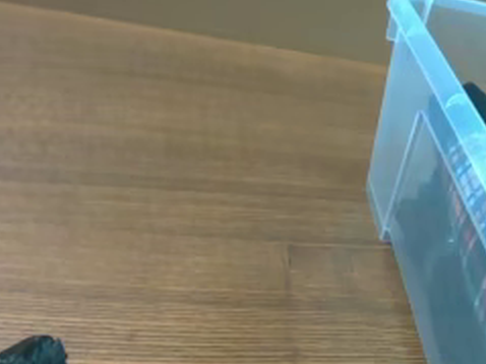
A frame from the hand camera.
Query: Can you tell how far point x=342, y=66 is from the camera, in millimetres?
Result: 604 mm
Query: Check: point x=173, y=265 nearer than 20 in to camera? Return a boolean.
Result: true
